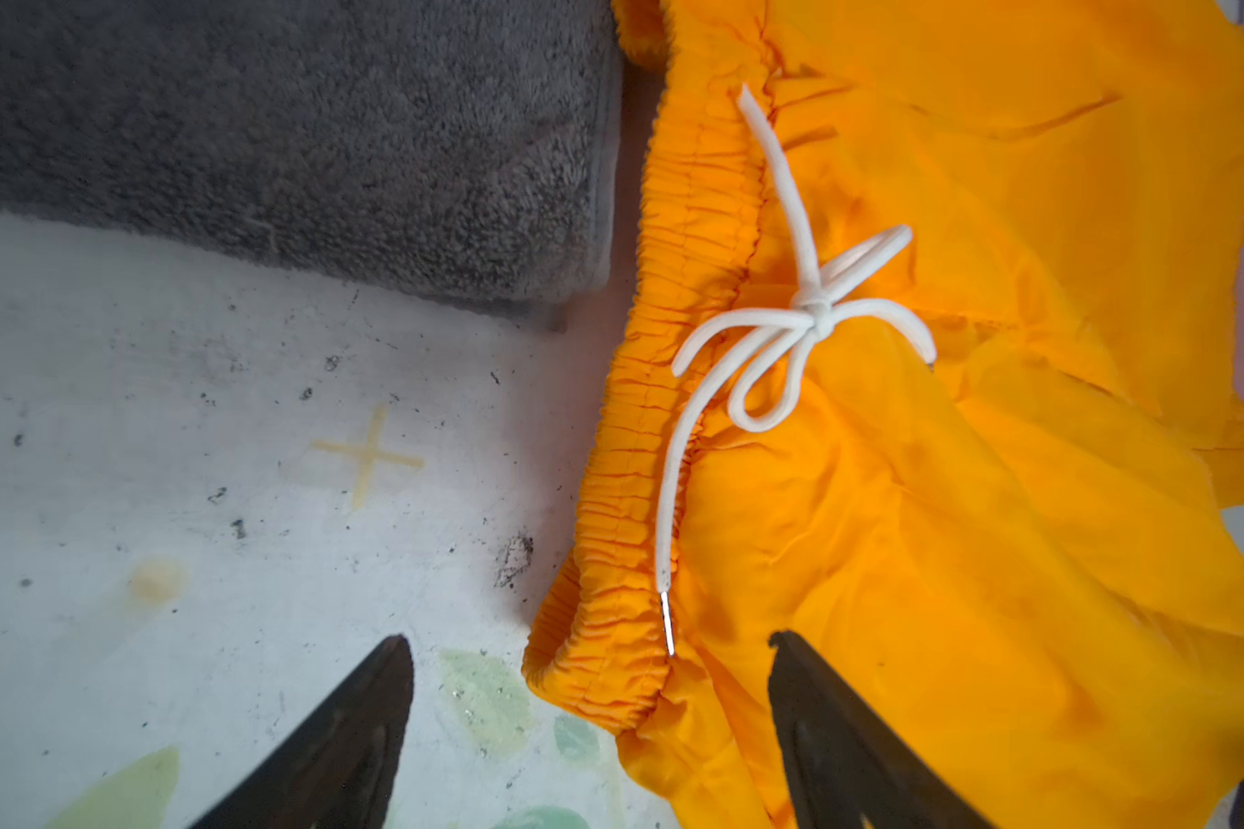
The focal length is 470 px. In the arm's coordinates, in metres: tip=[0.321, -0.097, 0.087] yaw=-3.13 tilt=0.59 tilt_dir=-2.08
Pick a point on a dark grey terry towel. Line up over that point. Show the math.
Dark grey terry towel: pixel (387, 142)
Going straight down, the gripper lands at: (523, 562)
Offset right in the picture ≈ -0.043 m
Offset up in the picture ≈ 0.117 m
Picture right, in the arm's axes = (cos(yaw), sin(yaw)) = (cos(-3.13), sin(-3.13)) = (-1.000, -0.012)
Picture up, in the arm's axes = (-sin(yaw), cos(yaw)) = (0.012, -1.000)
Move = offset right · picture right + offset up · picture up = -0.043 · (-1.000, -0.012) + 0.117 · (0.012, -1.000) = (0.044, -0.116) m
Goal = tip + move = (0.321, -0.097) + (0.044, -0.116) = (0.365, -0.213) m
Distance to move = √(0.044² + (-0.116)²) = 0.124 m
Lined up already (within 0.02 m)? 0.124 ≥ 0.02, so no
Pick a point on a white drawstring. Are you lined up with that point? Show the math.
White drawstring: pixel (788, 332)
Going straight down, the gripper lands at: (523, 562)
Offset right in the picture ≈ 0.064 m
Offset up in the picture ≈ 0.070 m
Picture right, in the arm's axes = (cos(yaw), sin(yaw)) = (cos(-3.13), sin(-3.13)) = (-1.000, -0.012)
Picture up, in the arm's axes = (-sin(yaw), cos(yaw)) = (0.012, -1.000)
Move = offset right · picture right + offset up · picture up = 0.064 · (-1.000, -0.012) + 0.070 · (0.012, -1.000) = (-0.063, -0.071) m
Goal = tip + move = (0.321, -0.097) + (-0.063, -0.071) = (0.258, -0.168) m
Distance to move = √((-0.063)² + (-0.071)²) = 0.095 m
Lined up (within 0.02 m)? 0.095 ≥ 0.02, so no
